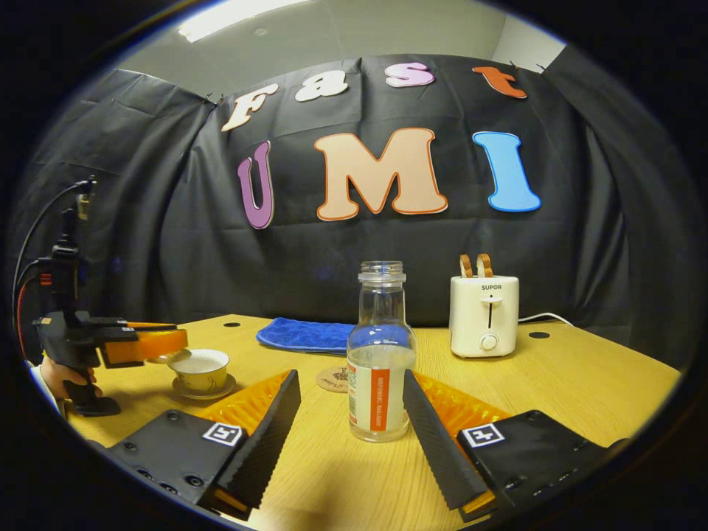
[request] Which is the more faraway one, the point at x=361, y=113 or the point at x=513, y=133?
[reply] point at x=361, y=113
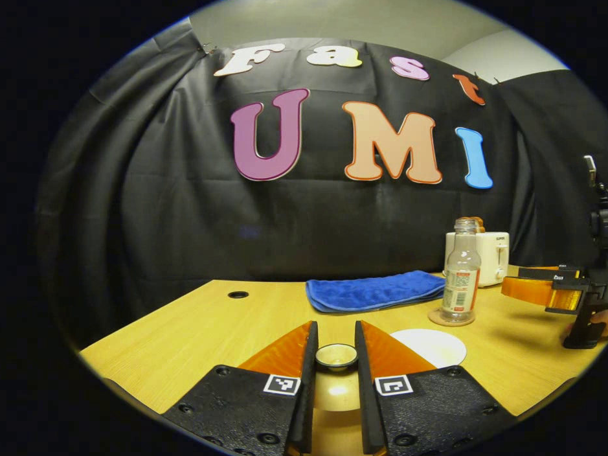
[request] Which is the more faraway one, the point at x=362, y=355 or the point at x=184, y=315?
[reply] point at x=184, y=315
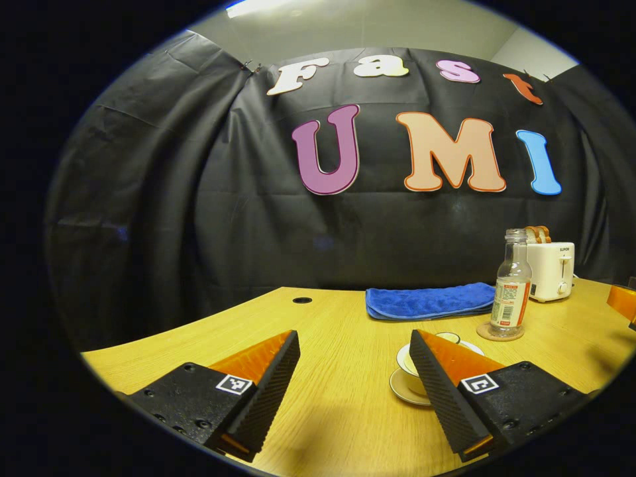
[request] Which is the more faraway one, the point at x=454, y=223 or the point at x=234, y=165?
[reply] point at x=234, y=165
